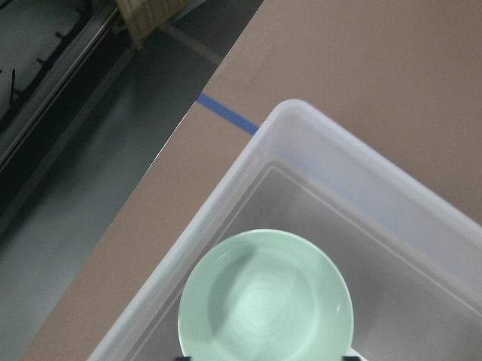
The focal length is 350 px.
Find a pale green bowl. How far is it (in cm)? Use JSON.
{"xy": [264, 300], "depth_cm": 29.5}
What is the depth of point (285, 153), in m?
0.31
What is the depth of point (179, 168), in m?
0.32
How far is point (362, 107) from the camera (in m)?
0.34
